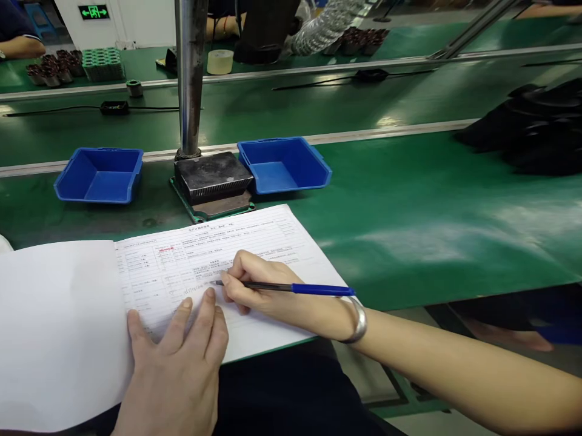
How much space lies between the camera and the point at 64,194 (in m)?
0.17

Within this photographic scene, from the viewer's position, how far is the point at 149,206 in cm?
26.1

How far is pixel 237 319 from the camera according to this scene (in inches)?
9.31

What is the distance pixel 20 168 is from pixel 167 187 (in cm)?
32.0

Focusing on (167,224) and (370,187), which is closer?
(167,224)

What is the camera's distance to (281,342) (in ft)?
0.82

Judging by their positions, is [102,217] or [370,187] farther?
[370,187]

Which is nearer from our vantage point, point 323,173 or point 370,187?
point 323,173

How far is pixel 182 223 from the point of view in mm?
273

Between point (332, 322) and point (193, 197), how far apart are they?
0.752 ft

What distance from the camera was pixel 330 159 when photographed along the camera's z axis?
475 millimetres

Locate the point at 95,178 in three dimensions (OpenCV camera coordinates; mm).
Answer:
(-334, -102, 236)

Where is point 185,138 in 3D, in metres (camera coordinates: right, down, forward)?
(-0.147, -0.172, 0.267)

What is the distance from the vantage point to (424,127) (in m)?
0.66

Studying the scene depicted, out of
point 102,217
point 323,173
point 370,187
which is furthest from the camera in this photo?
point 370,187

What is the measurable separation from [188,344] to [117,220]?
0.779 feet

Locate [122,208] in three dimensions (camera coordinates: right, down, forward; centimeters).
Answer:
(-26.0, -2.1, 23.9)

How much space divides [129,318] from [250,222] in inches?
9.28

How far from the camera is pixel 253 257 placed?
0.711 ft

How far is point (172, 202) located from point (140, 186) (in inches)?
3.11

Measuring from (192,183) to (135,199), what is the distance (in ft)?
0.45

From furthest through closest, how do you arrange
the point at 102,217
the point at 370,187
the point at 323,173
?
the point at 370,187 → the point at 323,173 → the point at 102,217

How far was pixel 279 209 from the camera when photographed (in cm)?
33.2
